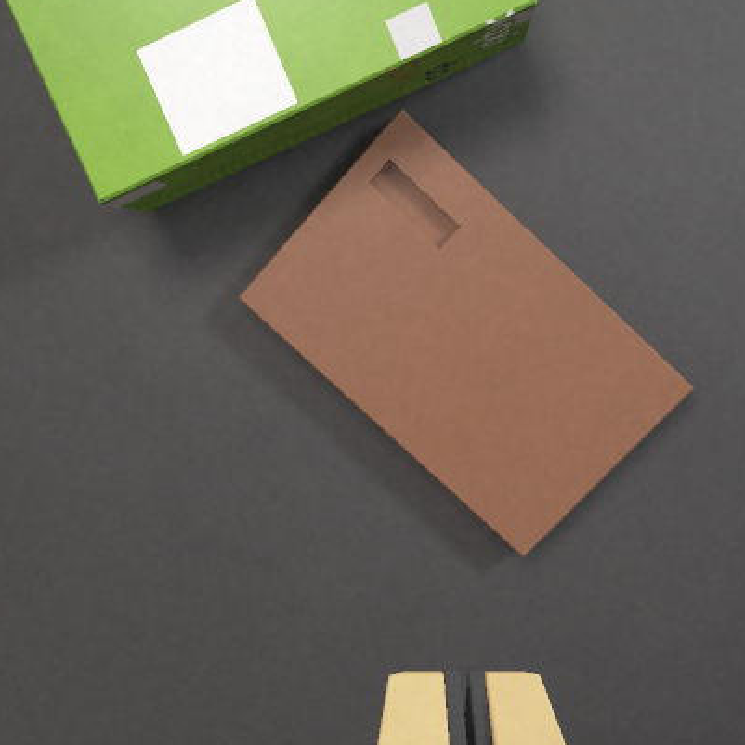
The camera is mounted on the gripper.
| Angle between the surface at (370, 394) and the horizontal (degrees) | 0 |
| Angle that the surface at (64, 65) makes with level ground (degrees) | 0 |
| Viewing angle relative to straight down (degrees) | 8 |
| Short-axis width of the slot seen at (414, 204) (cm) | 1 |
